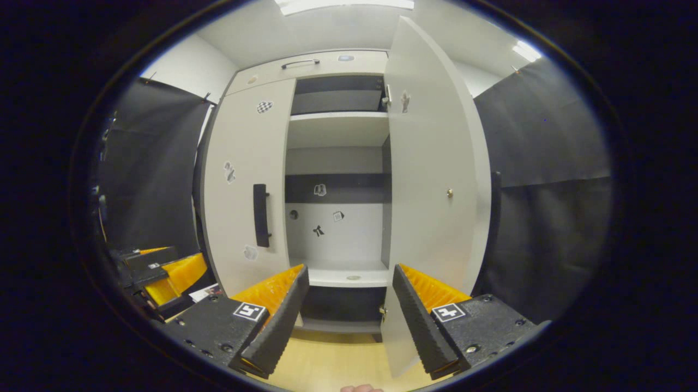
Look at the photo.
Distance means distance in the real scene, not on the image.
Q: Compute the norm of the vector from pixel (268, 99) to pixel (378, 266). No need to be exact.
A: 66 cm
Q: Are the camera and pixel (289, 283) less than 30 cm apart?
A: yes
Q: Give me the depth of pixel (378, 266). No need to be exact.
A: 54 cm
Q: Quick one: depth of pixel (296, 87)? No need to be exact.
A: 40 cm
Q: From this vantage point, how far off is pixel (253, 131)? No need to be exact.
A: 35 cm
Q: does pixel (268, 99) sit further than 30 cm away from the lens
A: yes
